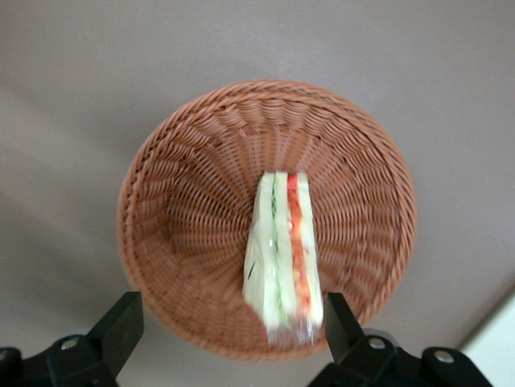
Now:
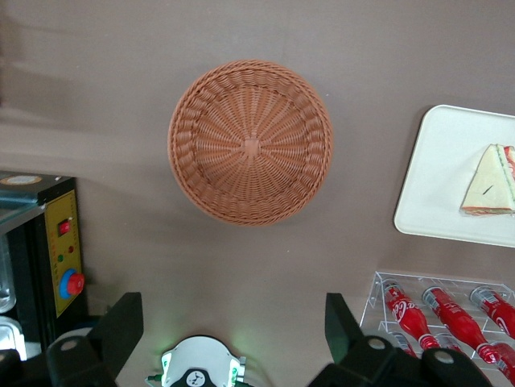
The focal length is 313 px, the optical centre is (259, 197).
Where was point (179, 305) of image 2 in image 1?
out of view
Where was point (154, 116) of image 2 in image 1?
[128, 110]
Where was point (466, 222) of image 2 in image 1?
out of view
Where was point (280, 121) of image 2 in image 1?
[329, 206]
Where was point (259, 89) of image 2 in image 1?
[321, 144]
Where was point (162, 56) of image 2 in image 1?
[185, 17]
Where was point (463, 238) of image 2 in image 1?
out of view
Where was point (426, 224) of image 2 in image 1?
out of view
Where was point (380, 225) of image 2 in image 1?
out of view
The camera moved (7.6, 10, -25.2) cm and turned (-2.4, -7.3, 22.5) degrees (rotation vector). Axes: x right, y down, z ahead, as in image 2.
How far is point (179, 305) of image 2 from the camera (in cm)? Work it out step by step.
Same point in image 1: out of view, so can't triangulate
Depth by eye ≈ 71.4 cm
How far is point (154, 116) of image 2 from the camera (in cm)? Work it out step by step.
Same point in image 1: (128, 110)
Lens distortion: small
Corrected for the turn = (128, 110) rotated by (2.4, 7.3, -22.5) degrees = (147, 148)
Shift in y = 148 - 116 = 32 px
Pixels from centre = 148 - 197 = -49 px
Depth = (focal length * move down - pixels from centre * move ahead) / shift = (313 * 10 - (-49) * (-25.2)) / 32 = (3130 - 1234.8) / 32 = 1895.2 / 32 = 59.2 cm
